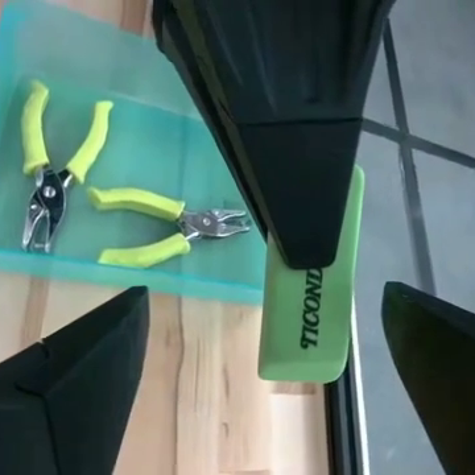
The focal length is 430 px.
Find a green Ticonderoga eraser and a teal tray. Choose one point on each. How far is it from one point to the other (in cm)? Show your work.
Green Ticonderoga eraser: at (308, 301), depth: about 10.7 cm
Teal tray: at (94, 61), depth: about 34.1 cm
Gap in the image plane: about 20.1 cm
Depth gap = 34.1 - 10.7 = 23.4 cm
Straight-line distance = sqrt(gap in the image plane^2 + depth gap^2) = sqrt(20.1^2 + 23.4^2) = 30.8 cm
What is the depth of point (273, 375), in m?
0.11
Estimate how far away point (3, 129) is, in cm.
32.2
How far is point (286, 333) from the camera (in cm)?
10.7
